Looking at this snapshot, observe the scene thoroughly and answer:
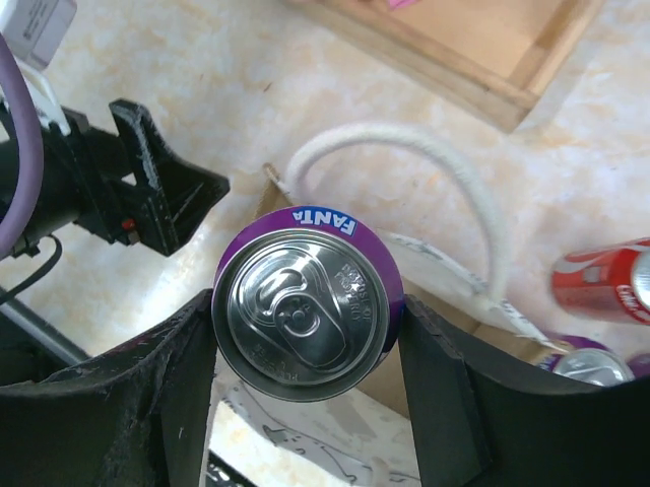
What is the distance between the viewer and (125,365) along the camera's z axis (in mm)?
81

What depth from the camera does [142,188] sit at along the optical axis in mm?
240

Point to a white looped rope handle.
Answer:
(447, 162)

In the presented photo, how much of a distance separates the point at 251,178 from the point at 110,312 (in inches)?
8.18

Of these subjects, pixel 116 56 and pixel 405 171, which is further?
pixel 116 56

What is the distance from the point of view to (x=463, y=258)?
1.301ft

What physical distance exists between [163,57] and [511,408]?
0.51 metres

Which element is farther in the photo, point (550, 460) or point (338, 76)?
point (338, 76)

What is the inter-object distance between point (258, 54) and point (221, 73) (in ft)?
0.15

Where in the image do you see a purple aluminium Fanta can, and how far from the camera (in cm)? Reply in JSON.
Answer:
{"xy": [303, 294], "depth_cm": 12.1}

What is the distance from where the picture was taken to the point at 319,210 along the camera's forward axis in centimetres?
12.8

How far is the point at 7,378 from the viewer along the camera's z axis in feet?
1.18

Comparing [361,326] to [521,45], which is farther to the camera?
[521,45]

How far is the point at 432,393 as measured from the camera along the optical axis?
102mm

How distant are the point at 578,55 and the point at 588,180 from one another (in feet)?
0.44

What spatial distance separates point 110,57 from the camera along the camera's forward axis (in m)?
0.46

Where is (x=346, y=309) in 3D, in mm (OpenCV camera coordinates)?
(7, 19, 122)

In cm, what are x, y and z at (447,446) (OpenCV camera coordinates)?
(2.8, 4.6, 9.0)

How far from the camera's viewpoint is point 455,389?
0.279 feet
